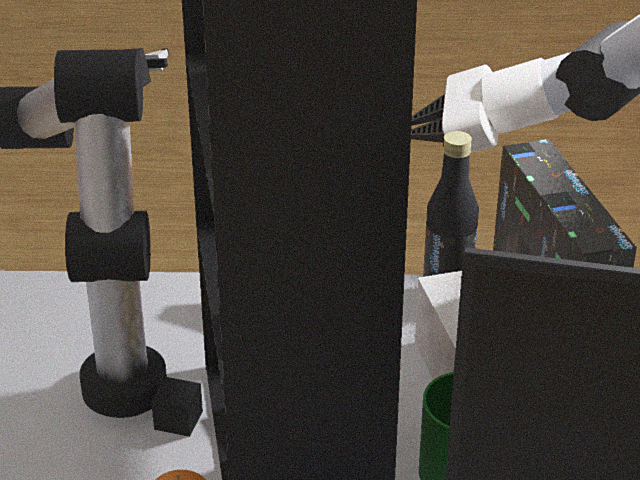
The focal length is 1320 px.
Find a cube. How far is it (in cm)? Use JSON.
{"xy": [177, 406], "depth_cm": 139.0}
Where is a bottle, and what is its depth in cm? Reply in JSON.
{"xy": [451, 210], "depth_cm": 149.7}
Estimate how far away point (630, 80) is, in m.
1.438
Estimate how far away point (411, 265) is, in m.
3.086
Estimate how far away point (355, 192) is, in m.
1.037
